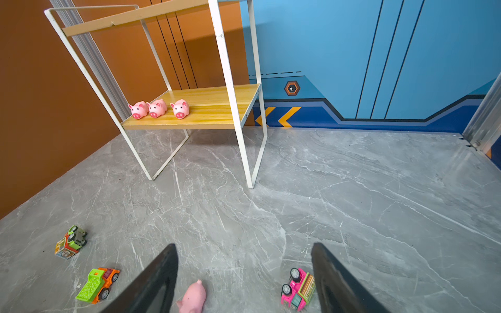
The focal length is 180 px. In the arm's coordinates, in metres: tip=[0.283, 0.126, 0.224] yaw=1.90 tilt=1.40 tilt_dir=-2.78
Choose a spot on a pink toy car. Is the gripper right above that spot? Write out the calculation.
Pink toy car: at (298, 289)
Spot straight below the gripper: below the image
Offset right in the image ≈ 0.043 m
Offset up in the image ≈ 0.038 m
Image right, in the arm's axes = (cos(yaw), sin(yaw)) = (cos(1.90), sin(1.90)) = (-0.323, 0.946)
Image up, in the arm's axes = (-sin(yaw), cos(yaw)) = (-0.946, -0.323)
Move = offset right × image right + offset up × image up = 0.043 × (-0.323, 0.946) + 0.038 × (-0.946, -0.323) = (-0.050, 0.028) m
New position = tip + move = (0.283, 0.126) + (-0.050, 0.028) = (0.233, 0.154) m
Length of the move = √((-0.050)² + 0.028²) = 0.057 m
Lined up (within 0.02 m)? 0.057 ≥ 0.02, so no
